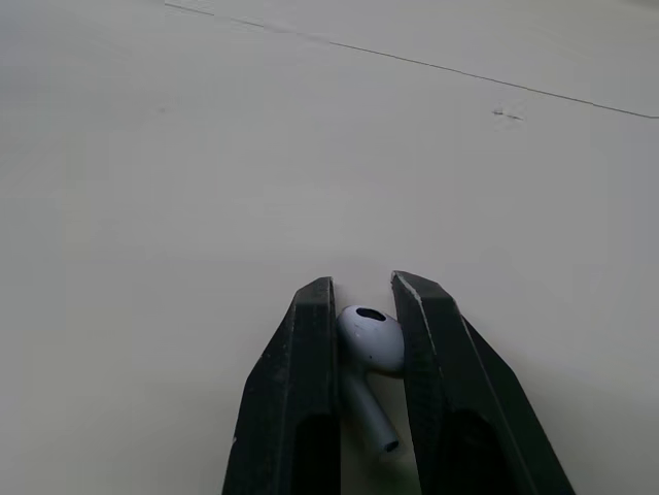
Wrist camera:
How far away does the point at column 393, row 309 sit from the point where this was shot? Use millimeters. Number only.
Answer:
97
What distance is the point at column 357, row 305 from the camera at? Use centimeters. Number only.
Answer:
9.8
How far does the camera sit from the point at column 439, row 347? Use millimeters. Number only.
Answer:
67
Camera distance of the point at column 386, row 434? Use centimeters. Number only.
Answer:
7.4
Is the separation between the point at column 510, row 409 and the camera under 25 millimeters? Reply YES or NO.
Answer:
NO
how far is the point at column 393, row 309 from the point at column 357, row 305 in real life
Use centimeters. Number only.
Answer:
0.9
